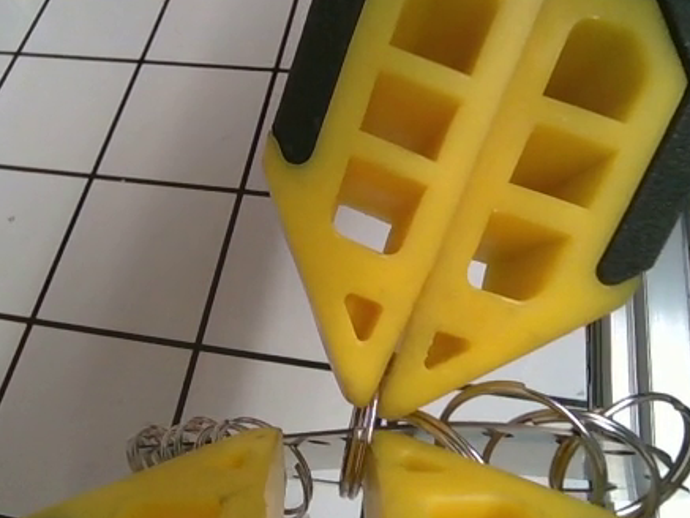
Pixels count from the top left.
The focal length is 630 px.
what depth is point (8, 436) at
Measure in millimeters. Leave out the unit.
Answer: 316
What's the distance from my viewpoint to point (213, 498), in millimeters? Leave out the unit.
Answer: 72
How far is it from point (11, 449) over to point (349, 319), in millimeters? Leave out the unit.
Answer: 297
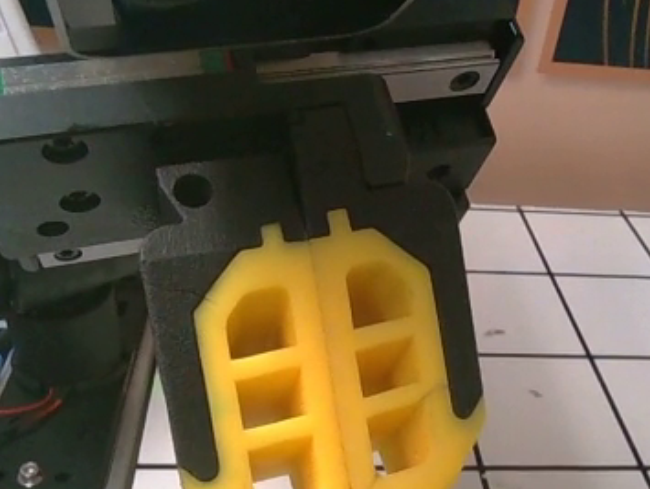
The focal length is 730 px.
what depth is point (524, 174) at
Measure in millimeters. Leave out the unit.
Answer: 732
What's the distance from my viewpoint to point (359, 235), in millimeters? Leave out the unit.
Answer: 120
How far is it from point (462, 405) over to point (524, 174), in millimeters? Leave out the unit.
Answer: 645
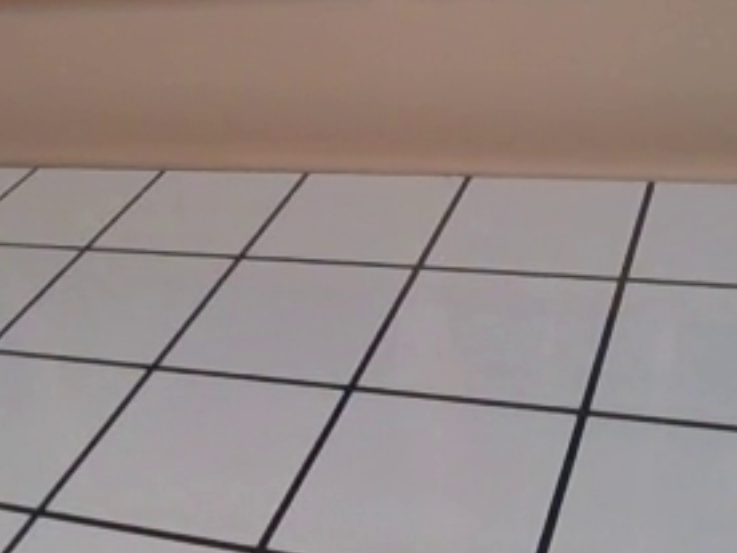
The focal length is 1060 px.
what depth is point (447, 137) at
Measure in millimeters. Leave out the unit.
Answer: 644
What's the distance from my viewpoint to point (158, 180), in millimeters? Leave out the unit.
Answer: 670
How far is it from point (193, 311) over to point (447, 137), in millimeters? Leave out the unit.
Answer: 202
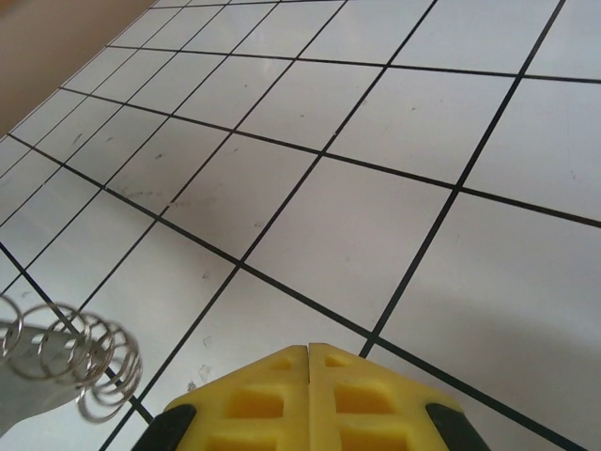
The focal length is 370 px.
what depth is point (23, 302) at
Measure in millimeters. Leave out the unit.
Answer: 301
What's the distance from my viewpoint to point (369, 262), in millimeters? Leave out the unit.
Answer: 209
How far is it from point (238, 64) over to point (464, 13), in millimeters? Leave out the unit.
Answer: 221
